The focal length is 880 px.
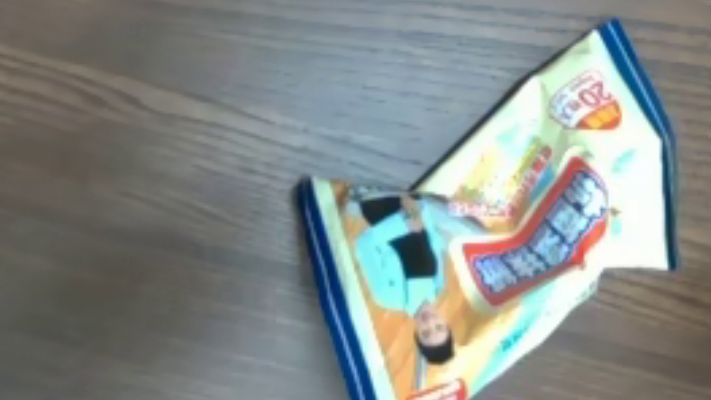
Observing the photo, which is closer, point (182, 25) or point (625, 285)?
point (182, 25)

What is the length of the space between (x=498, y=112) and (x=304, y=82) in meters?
0.104

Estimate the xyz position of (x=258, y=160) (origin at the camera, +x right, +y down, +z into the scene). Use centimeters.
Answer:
(-5.0, -2.1, 45.0)

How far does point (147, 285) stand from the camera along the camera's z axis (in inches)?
17.50

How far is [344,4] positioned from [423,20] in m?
0.043

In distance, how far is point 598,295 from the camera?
483 millimetres

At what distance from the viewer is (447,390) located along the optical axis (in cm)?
39.7

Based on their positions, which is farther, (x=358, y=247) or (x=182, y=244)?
(x=182, y=244)

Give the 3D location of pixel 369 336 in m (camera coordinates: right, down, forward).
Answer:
(0.006, 0.061, 0.405)

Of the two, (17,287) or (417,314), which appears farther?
(17,287)

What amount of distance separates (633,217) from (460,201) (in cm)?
8.6

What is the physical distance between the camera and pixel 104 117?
0.437 metres

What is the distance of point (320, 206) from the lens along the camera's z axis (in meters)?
0.429

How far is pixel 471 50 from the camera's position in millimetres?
464

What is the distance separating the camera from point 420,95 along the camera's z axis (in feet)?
1.514

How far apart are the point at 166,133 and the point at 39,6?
0.289ft

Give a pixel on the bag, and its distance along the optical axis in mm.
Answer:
[498, 222], 440 mm

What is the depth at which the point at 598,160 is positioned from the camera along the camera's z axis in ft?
1.416
